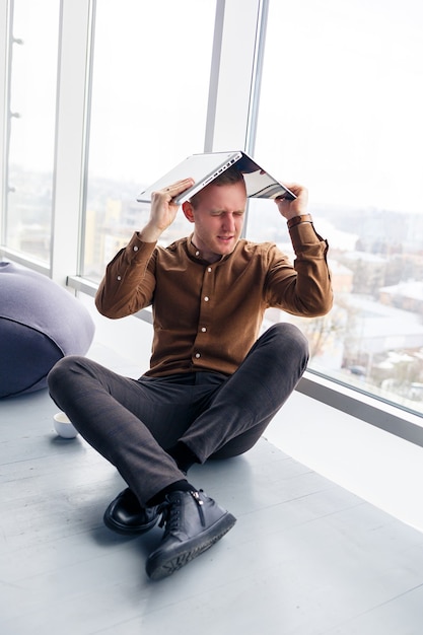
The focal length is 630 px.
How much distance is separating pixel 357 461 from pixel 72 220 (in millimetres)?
2288

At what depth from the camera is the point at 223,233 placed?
1672mm

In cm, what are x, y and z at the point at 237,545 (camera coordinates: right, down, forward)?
(6, 51, 141)

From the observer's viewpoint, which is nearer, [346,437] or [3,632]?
[3,632]

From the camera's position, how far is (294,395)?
7.22 ft

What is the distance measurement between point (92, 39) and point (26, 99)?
0.96 meters

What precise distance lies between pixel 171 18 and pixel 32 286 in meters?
1.43

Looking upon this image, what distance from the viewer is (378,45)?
6.05 feet

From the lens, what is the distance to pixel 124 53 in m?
3.20

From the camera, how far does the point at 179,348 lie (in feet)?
5.86

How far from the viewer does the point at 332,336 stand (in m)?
2.07

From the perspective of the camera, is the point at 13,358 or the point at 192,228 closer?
the point at 13,358

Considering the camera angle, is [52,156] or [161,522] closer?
[161,522]

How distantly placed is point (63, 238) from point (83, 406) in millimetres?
2285

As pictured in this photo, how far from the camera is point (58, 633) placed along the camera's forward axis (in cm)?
108

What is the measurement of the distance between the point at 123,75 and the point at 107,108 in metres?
0.22

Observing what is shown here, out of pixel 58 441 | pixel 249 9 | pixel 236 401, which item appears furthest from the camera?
pixel 249 9

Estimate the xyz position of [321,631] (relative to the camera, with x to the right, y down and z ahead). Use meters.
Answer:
(0.20, 0.58, 1.15)

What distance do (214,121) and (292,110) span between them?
331 millimetres

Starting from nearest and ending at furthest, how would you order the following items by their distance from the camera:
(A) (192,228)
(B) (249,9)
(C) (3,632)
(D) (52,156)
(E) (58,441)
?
(C) (3,632), (E) (58,441), (B) (249,9), (A) (192,228), (D) (52,156)

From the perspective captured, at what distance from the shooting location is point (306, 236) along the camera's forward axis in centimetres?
164

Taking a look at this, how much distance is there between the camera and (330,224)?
80.4 inches

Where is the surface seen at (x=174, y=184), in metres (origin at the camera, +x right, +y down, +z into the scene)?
(-0.09, -0.35, 1.62)
